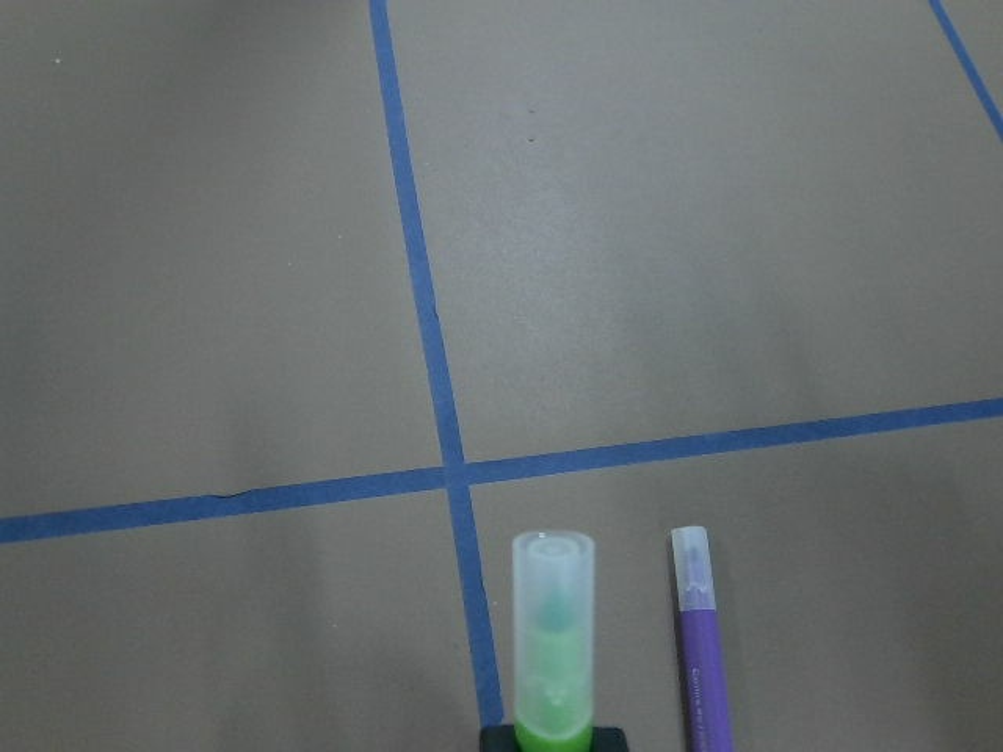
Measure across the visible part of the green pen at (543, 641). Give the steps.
Actual span ≈ 1.7 cm
Opposite edges: (514, 641), (591, 641)
Apparent span = 591 − 514 = 77 px
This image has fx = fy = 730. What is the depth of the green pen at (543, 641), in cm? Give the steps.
Depth = focal length × actual span / apparent span = 730 × 1.7 / 77 = 16.1 cm
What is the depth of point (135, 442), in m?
0.310
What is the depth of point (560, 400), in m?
0.349
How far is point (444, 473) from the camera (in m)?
0.326
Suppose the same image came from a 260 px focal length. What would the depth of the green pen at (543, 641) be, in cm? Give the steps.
Depth = focal length × actual span / apparent span = 260 × 1.7 / 77 = 5.7 cm
